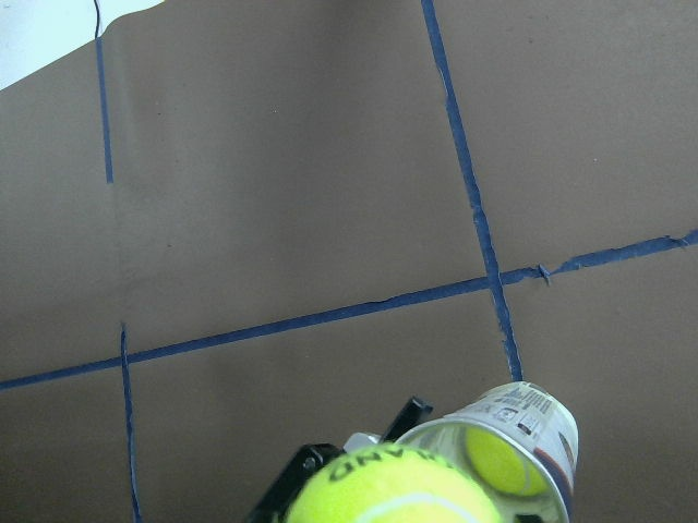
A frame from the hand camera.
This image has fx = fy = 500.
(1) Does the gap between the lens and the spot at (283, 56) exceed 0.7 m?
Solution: nope
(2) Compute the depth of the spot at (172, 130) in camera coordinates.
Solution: About 0.563 m from the camera.
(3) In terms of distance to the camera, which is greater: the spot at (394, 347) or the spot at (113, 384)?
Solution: The spot at (113, 384) is farther.
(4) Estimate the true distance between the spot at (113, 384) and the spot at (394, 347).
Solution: I'd say 0.327 m.
